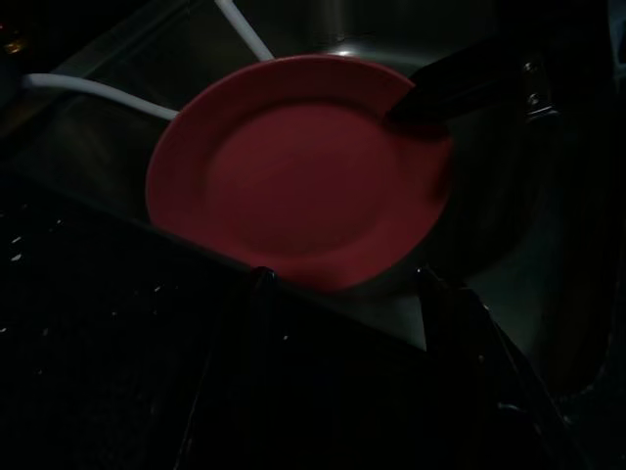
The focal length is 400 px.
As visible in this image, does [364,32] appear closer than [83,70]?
No

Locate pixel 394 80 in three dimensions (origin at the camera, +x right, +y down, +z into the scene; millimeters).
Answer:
(45, -84, 221)

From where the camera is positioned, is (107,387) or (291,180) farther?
(291,180)

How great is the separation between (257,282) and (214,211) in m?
0.160

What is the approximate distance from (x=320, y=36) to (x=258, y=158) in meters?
0.397

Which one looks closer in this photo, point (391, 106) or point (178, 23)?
point (391, 106)

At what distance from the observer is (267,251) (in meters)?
0.259

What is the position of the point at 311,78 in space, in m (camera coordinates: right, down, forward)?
(-0.002, -0.087, 0.226)

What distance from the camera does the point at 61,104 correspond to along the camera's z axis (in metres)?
0.315

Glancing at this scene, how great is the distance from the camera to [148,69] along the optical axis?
37.3 centimetres

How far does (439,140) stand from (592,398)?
16.7cm

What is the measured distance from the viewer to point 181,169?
0.237m

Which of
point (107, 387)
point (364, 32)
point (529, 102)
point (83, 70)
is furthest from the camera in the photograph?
point (364, 32)

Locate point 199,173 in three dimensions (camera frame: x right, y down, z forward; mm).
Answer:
(-70, -35, 241)

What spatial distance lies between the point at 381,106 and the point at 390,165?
37mm

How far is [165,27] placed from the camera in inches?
15.08

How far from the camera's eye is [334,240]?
0.856ft

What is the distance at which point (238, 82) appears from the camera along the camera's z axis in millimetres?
221

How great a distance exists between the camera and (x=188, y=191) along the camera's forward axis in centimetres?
24.0

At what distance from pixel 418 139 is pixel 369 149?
30 millimetres

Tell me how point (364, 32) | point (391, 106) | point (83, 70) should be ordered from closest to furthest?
point (391, 106) < point (83, 70) < point (364, 32)

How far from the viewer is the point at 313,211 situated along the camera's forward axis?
25.8 centimetres

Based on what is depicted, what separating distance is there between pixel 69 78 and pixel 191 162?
165 mm
